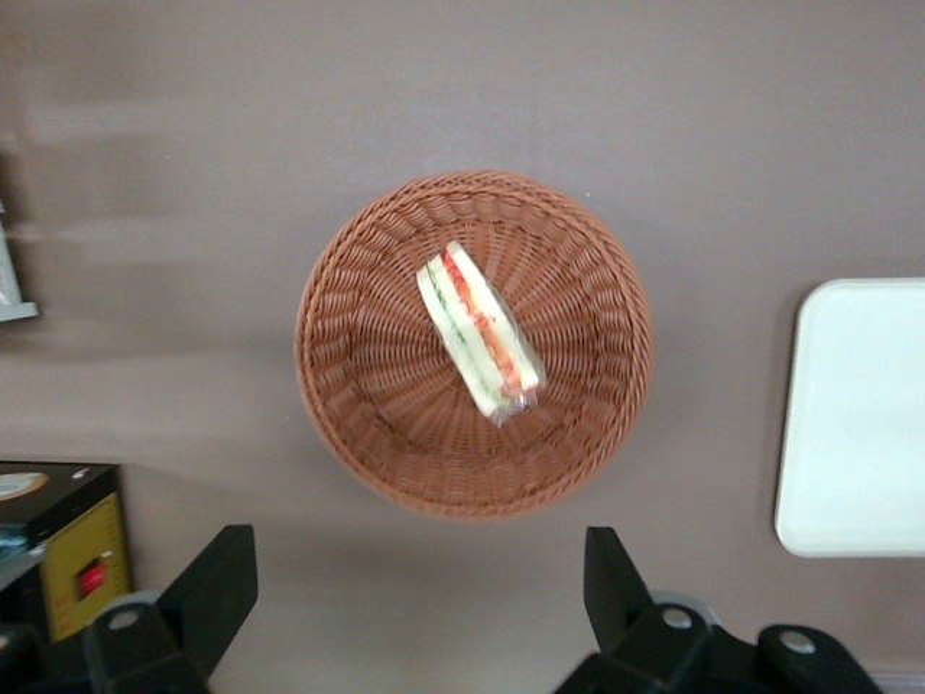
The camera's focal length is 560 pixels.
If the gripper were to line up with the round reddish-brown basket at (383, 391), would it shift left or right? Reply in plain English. To grasp the round reddish-brown basket at (383, 391), the jaws have to slide left.
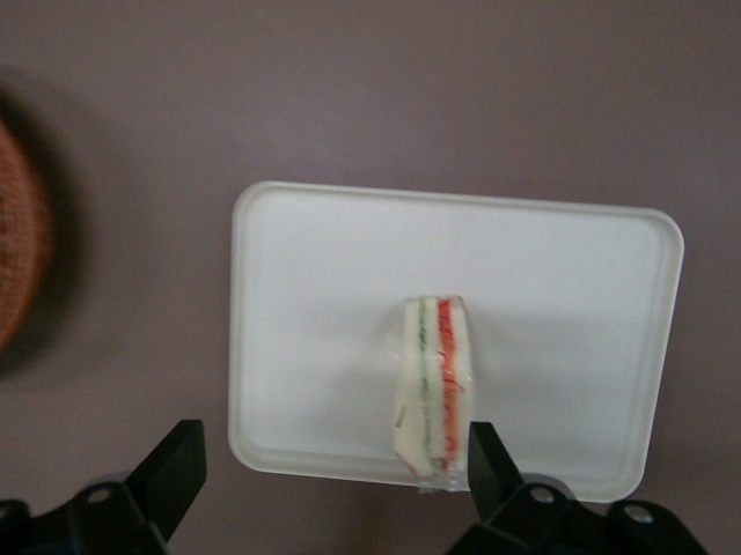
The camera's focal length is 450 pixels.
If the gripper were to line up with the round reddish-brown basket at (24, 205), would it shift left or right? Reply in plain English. To grasp the round reddish-brown basket at (24, 205), the jaws have to slide left.
